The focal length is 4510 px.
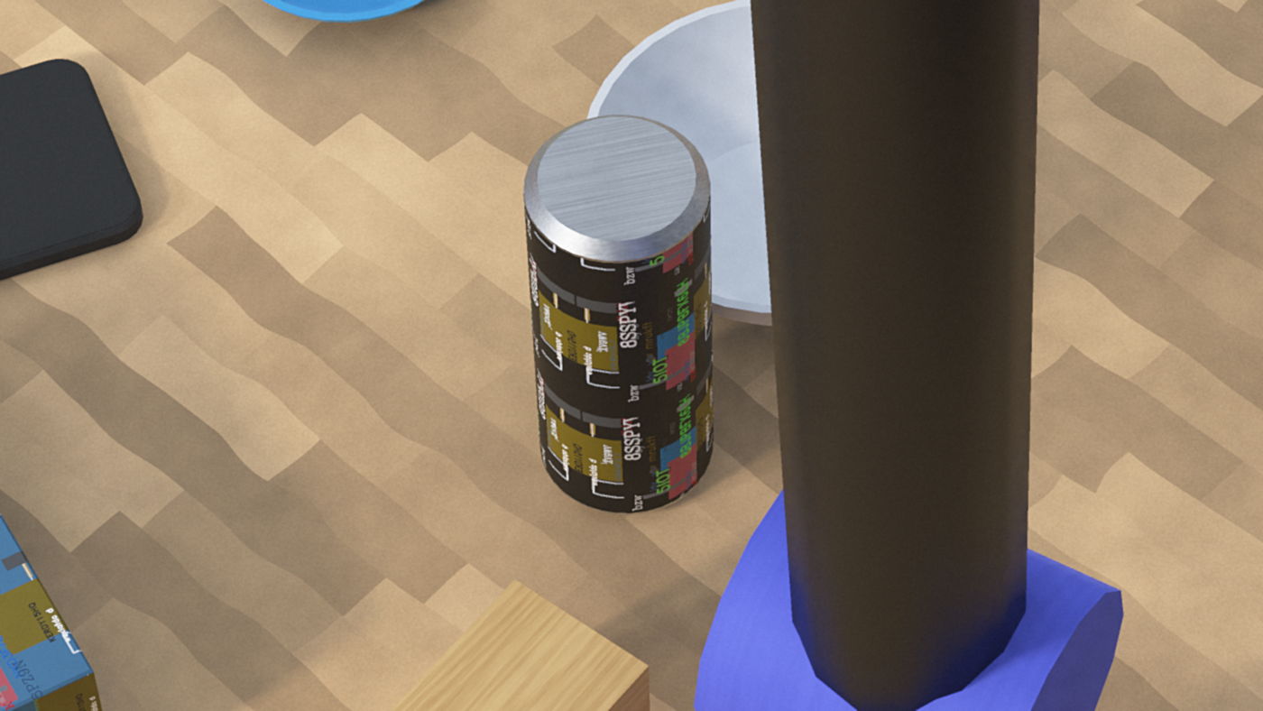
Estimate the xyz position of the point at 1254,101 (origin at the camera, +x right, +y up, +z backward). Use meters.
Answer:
(0.202, 0.082, -1.462)

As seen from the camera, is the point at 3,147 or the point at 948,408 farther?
the point at 3,147

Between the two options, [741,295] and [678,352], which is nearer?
[678,352]

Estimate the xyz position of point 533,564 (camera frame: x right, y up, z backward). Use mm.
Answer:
(-30, -63, -1361)

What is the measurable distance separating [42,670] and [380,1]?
1.028ft

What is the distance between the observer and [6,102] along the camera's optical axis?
1.46 m

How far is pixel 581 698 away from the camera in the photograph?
4.177 ft

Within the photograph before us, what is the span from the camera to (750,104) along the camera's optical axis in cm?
145.0

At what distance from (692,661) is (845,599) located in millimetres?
268

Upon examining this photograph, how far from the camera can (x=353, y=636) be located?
4.418ft

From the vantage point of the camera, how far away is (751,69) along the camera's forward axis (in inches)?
56.98

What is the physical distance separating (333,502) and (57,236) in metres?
0.13

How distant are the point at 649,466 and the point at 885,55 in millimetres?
477

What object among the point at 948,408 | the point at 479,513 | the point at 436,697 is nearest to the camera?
the point at 948,408

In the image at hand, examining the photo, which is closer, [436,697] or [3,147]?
[436,697]

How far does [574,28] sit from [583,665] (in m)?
0.28

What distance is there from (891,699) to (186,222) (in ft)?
1.35

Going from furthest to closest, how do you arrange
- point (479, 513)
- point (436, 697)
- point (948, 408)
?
point (479, 513)
point (436, 697)
point (948, 408)

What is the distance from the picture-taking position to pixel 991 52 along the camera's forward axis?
0.89 metres

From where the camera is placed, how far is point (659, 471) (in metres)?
1.35

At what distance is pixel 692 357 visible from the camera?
4.323 feet

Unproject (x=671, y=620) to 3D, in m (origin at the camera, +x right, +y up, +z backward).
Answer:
(0.012, -0.079, -1.348)

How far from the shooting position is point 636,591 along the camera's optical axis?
1354 millimetres
